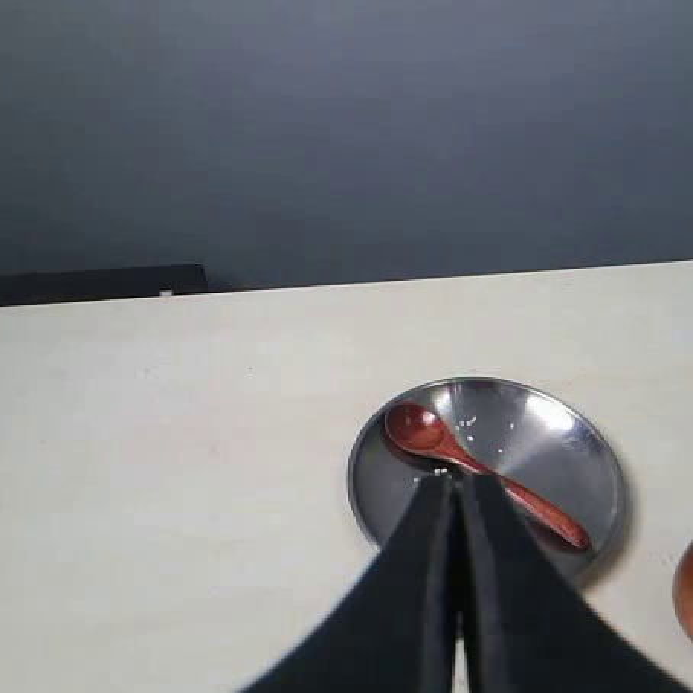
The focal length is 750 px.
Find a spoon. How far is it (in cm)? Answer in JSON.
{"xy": [412, 426], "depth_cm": 58.4}
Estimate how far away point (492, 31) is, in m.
0.91
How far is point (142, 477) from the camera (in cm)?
54.3
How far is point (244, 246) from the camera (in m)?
1.05
